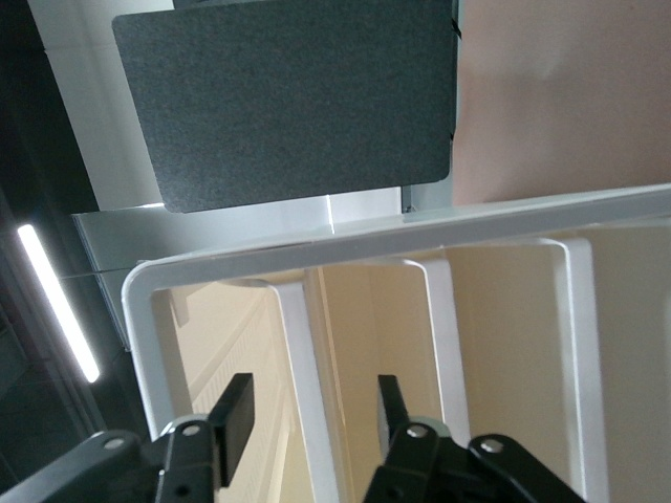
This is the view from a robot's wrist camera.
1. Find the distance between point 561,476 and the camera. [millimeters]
223
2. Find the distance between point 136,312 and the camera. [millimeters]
171
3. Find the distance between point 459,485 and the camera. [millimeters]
105
